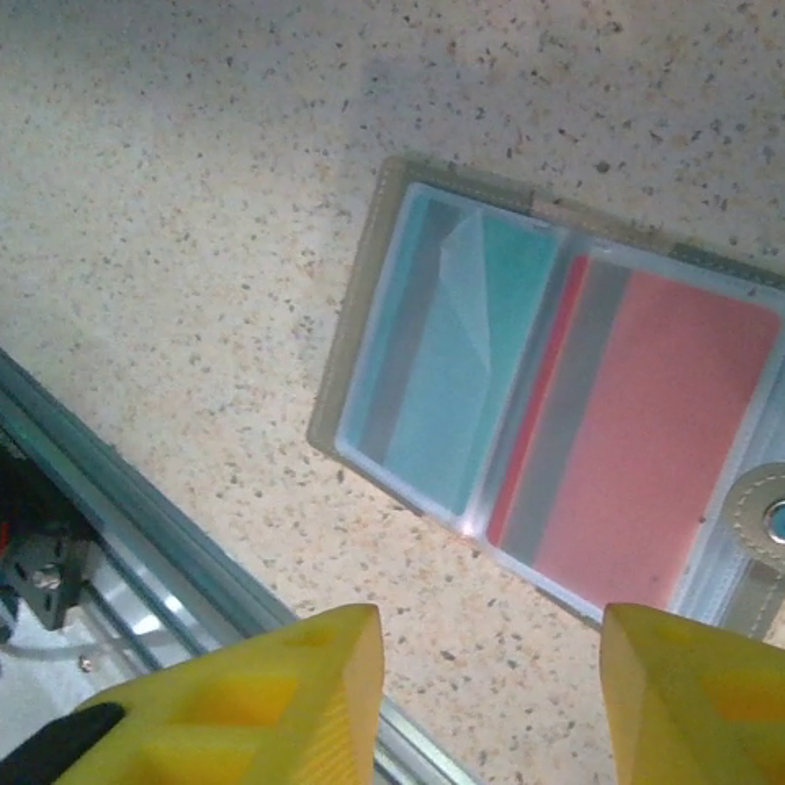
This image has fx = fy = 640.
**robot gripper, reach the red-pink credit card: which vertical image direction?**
Up

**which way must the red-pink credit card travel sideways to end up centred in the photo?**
Left

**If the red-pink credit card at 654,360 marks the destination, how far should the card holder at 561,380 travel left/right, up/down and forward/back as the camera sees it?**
2.1 centimeters to the right; 0.4 centimeters up; 1.3 centimeters back

